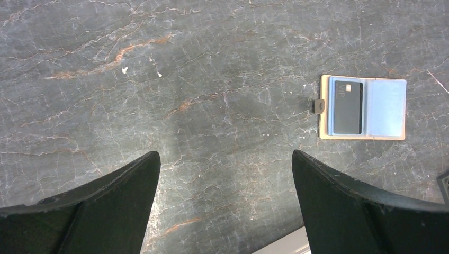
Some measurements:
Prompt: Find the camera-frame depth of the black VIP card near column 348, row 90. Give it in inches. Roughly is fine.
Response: Roughly 15 inches.

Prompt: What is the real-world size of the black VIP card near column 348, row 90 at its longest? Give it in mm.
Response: Roughly 84 millimetres.

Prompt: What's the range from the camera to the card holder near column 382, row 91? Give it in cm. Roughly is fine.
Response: Roughly 38 centimetres.

